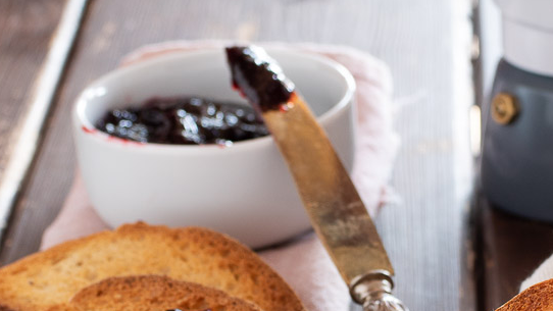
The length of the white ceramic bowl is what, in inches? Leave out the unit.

4.1

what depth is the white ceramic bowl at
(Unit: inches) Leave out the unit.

26.1

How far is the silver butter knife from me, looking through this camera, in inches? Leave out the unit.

24.6

